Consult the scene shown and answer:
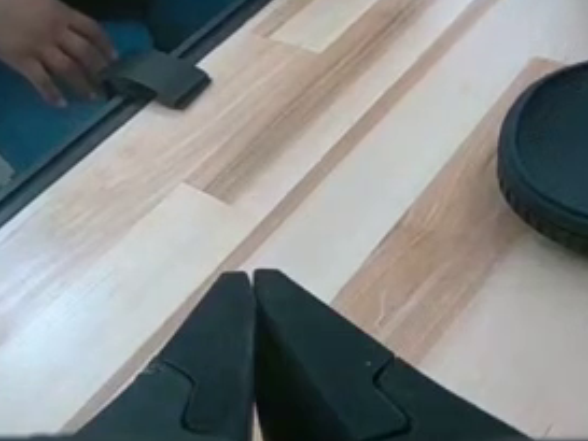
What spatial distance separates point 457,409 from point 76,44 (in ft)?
1.567

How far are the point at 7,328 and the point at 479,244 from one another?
174 mm

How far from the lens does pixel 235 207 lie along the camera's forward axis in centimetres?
28.1

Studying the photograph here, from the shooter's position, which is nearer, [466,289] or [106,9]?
[466,289]

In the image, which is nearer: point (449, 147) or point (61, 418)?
point (61, 418)

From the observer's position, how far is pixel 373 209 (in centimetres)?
27.1

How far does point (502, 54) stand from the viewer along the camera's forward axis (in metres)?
0.322

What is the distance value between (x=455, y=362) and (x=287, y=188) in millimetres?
96

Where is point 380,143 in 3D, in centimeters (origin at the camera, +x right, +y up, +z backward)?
(3.4, 3.2, -29.5)

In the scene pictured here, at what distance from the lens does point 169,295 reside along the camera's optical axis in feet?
0.840

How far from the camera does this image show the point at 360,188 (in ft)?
0.917

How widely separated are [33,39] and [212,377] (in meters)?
0.466

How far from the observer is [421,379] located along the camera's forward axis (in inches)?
2.90

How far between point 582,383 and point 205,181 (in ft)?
0.508

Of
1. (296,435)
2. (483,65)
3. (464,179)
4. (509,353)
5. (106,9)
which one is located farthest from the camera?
(106,9)

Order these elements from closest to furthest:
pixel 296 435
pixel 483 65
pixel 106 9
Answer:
1. pixel 296 435
2. pixel 483 65
3. pixel 106 9

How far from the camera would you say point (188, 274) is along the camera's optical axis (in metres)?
0.262

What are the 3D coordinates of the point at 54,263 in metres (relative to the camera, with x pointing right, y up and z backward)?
(-0.097, -0.018, -0.274)

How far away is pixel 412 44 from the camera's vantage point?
338 millimetres

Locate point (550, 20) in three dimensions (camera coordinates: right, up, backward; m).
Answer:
(0.115, 0.092, -0.334)

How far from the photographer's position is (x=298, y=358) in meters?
0.079

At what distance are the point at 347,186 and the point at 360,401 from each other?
0.709ft

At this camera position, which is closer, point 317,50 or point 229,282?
point 229,282
